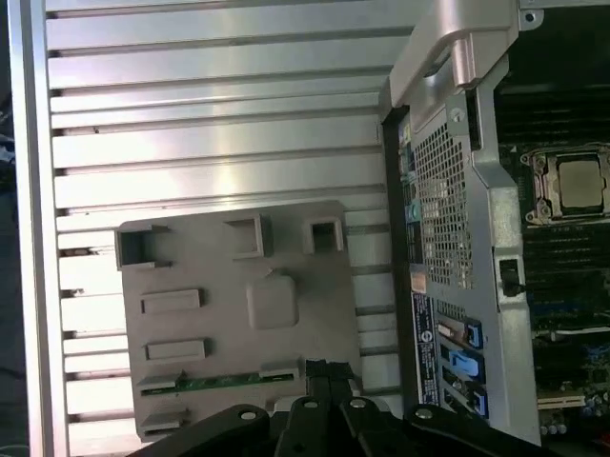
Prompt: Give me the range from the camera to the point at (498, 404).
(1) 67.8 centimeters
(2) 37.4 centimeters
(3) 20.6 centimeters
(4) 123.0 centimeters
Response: (3) 20.6 centimeters

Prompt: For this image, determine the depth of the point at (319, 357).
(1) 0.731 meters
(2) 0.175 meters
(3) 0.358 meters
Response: (3) 0.358 meters

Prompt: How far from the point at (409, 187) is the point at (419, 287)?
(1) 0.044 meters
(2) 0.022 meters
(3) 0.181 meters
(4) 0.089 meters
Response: (4) 0.089 meters

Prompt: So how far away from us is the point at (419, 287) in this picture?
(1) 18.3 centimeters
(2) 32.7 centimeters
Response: (2) 32.7 centimeters

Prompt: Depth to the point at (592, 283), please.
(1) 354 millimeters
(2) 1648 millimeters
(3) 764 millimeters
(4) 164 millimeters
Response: (1) 354 millimeters

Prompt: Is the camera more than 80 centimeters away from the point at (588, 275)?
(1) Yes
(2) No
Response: (2) No

